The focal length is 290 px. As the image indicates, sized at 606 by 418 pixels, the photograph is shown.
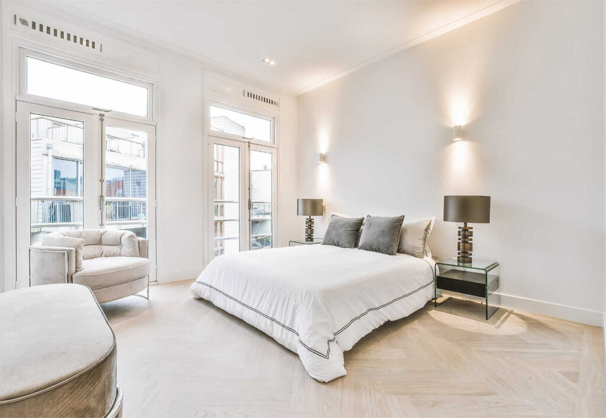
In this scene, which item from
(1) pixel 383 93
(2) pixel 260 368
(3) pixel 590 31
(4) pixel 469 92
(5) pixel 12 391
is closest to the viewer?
(5) pixel 12 391

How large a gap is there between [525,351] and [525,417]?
2.66 ft

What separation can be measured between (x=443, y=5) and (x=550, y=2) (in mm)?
916

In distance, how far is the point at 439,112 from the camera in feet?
11.5

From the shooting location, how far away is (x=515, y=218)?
2.93m

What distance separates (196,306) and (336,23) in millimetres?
3453

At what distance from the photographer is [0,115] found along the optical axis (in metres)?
2.79

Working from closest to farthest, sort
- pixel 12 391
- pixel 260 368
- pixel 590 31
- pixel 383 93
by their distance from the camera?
1. pixel 12 391
2. pixel 260 368
3. pixel 590 31
4. pixel 383 93

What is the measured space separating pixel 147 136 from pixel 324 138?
2639 millimetres

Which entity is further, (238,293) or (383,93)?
(383,93)

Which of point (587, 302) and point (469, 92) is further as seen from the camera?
point (469, 92)

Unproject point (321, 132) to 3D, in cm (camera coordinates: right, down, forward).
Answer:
(31, -130, 499)

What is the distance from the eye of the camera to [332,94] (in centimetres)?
478

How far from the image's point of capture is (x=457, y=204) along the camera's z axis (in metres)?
2.86

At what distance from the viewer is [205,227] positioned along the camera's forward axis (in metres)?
4.30

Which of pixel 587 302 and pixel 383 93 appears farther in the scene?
pixel 383 93

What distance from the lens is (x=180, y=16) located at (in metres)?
3.22

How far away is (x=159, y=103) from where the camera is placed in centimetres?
385

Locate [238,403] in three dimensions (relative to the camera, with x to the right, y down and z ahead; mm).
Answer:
(-346, 1038, 1566)

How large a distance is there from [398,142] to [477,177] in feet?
3.59

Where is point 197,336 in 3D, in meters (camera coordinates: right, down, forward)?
(-0.84, 1.02, 2.34)

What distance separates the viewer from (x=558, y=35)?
2.68m

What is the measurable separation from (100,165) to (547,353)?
14.9 feet
